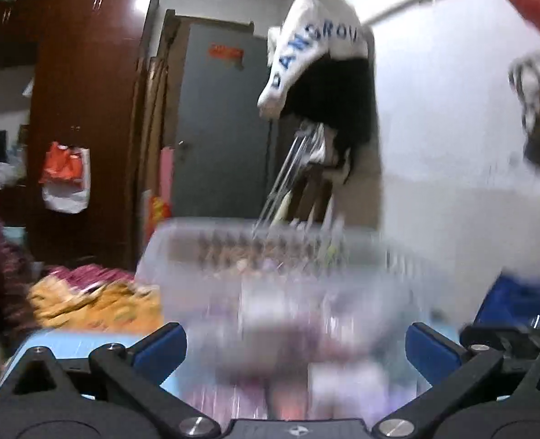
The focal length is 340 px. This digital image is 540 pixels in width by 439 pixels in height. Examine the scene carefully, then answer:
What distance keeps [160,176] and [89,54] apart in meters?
1.114

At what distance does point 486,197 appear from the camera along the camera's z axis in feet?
2.567

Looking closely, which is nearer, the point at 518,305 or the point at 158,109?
the point at 518,305

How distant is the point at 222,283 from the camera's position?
0.223 meters

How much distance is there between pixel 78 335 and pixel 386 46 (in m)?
1.421

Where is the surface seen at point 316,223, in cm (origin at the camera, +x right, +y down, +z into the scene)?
(23.0, 1.9, 167.7)

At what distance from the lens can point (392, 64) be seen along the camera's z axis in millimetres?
1193

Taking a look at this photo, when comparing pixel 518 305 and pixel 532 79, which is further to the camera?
pixel 518 305

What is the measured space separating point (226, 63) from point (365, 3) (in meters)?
1.388

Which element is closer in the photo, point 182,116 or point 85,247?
point 85,247

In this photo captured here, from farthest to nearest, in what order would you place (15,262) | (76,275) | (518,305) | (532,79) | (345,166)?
(345,166)
(76,275)
(15,262)
(518,305)
(532,79)

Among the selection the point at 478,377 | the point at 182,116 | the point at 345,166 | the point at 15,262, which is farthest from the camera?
the point at 182,116

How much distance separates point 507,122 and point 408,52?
1.803 feet

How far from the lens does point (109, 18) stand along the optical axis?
186.5 centimetres

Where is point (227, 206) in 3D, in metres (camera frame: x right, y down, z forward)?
(-0.339, -0.102, 2.702)

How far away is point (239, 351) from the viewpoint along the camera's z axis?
0.247 metres

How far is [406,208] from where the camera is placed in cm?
111.9

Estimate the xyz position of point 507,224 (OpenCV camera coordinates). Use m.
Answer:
(0.600, 0.001, 0.705)

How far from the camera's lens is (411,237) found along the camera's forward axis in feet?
3.574

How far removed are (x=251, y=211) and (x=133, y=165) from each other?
101.9 cm

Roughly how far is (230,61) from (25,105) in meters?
1.777

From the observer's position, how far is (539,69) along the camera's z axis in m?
0.423

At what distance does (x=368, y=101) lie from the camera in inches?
51.51
